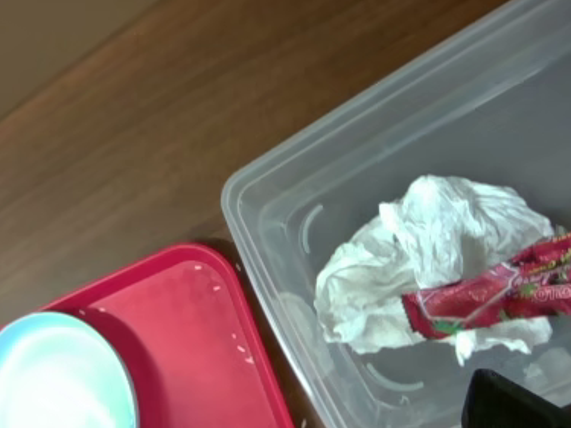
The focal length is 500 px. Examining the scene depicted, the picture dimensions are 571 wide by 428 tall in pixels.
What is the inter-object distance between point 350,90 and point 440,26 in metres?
0.08

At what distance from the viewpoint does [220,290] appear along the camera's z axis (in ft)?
1.31

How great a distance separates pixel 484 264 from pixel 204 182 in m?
0.23

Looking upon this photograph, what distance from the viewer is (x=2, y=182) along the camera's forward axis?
482 millimetres

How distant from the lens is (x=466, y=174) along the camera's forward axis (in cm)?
36.9

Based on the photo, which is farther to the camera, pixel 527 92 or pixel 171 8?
pixel 171 8

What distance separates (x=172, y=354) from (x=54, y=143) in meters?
0.24

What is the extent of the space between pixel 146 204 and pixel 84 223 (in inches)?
2.67

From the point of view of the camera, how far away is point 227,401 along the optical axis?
382 millimetres

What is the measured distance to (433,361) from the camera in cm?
35.2

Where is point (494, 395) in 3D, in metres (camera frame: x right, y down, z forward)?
(0.036, 0.031, 0.090)

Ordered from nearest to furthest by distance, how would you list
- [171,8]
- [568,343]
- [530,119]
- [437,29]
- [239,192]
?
1. [239,192]
2. [568,343]
3. [530,119]
4. [437,29]
5. [171,8]

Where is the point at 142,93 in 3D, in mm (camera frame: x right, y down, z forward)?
(-137, -115, 457)

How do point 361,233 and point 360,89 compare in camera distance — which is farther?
point 360,89

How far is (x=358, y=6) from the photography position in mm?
419

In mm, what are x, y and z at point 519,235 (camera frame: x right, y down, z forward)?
(147, 13, 332)

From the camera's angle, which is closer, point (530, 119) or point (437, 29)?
point (530, 119)

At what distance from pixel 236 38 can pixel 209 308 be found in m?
0.24

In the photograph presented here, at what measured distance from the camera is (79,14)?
1.410 ft

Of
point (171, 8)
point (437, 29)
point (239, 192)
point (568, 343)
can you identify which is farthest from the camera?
point (171, 8)

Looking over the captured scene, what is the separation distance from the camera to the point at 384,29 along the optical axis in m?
0.41

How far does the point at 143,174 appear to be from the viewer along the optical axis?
44.1 centimetres

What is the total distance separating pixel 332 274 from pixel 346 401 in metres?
0.09
